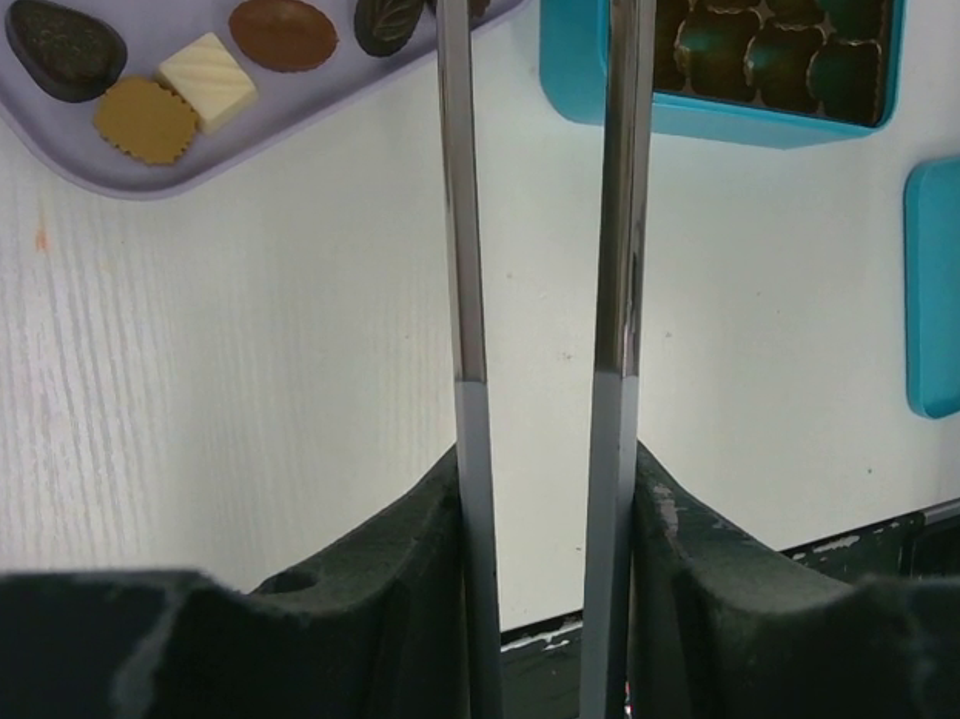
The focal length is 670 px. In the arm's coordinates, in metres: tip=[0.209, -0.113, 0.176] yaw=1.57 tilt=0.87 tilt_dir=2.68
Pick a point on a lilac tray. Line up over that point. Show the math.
Lilac tray: at (159, 17)
Going straight down, the gripper lands at: (376, 358)
Offset right in the picture ≈ -0.075 m
Offset up in the picture ≈ 0.130 m
Picture right, in the arm's axes = (cos(yaw), sin(yaw)) = (cos(1.57), sin(1.57)) = (0.001, 1.000)
Picture up, in the arm's axes = (-sin(yaw), cos(yaw)) = (-1.000, 0.001)
Move = offset right × picture right + offset up × picture up = -0.075 × (0.001, 1.000) + 0.130 × (-1.000, 0.001) = (-0.130, -0.075) m
Target = tip + move = (0.209, -0.113) + (-0.130, -0.075) = (0.079, -0.188) m
Distance to move = √((-0.130)² + (-0.075)²) = 0.150 m
Lined up before moving (within 0.02 m)? 0.150 ≥ 0.02, so no
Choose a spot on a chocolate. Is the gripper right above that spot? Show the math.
Chocolate: at (68, 48)
Going straight down, the gripper lands at: (376, 358)
Offset right in the picture ≈ -0.100 m
Offset up in the picture ≈ 0.111 m
Picture right, in the arm's axes = (cos(yaw), sin(yaw)) = (cos(1.57), sin(1.57)) = (0.001, 1.000)
Picture up, in the arm's axes = (-sin(yaw), cos(yaw)) = (-1.000, 0.001)
Move = offset right × picture right + offset up × picture up = -0.100 × (0.001, 1.000) + 0.111 × (-1.000, 0.001) = (-0.111, -0.100) m
Target = tip + move = (0.209, -0.113) + (-0.111, -0.100) = (0.098, -0.213) m
Distance to move = √((-0.111)² + (-0.100)²) = 0.149 m
Lined up (within 0.02 m)? 0.149 ≥ 0.02, so no
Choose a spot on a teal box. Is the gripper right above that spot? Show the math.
Teal box: at (721, 125)
Going straight down, the gripper lands at: (376, 358)
Offset right in the picture ≈ 0.164 m
Offset up in the picture ≈ 0.108 m
Picture right, in the arm's axes = (cos(yaw), sin(yaw)) = (cos(1.57), sin(1.57)) = (0.001, 1.000)
Picture up, in the arm's axes = (-sin(yaw), cos(yaw)) = (-1.000, 0.001)
Move = offset right × picture right + offset up × picture up = 0.164 × (0.001, 1.000) + 0.108 × (-1.000, 0.001) = (-0.108, 0.164) m
Target = tip + move = (0.209, -0.113) + (-0.108, 0.164) = (0.101, 0.051) m
Distance to move = √((-0.108)² + 0.164²) = 0.196 m
Lined up (within 0.02 m)? 0.196 ≥ 0.02, so no
